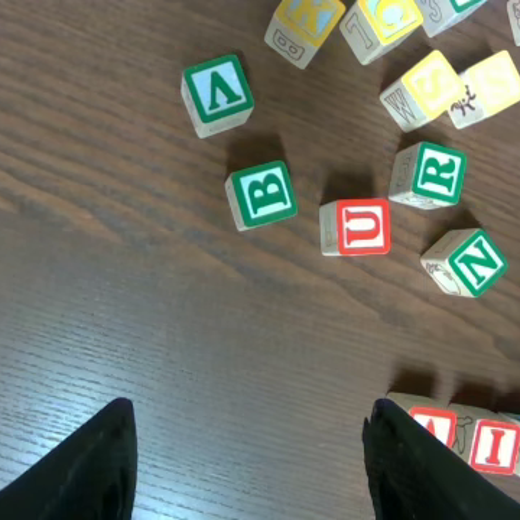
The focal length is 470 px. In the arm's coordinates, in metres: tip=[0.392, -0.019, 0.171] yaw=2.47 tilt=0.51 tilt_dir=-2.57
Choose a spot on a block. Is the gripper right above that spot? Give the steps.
Block: pixel (213, 87)
Where the gripper would land: (190, 324)
Offset right in the picture ≈ 0.007 m
Offset up in the picture ≈ 0.126 m
Picture right, in the arm's axes = (cos(yaw), sin(yaw)) = (cos(2.47), sin(2.47)) = (-0.783, 0.622)
Picture up, in the arm's axes = (-sin(yaw), cos(yaw)) = (-0.622, -0.783)
Move = offset right × picture right + offset up × picture up = 0.007 × (-0.783, 0.622) + 0.126 × (-0.622, -0.783) = (-0.084, -0.094) m
Goal = tip + move = (0.392, -0.019) + (-0.084, -0.094) = (0.308, -0.113) m
Length of the move = √((-0.084)² + (-0.094)²) = 0.126 m
Lined up (within 0.02 m)? 0.126 ≥ 0.02, so no
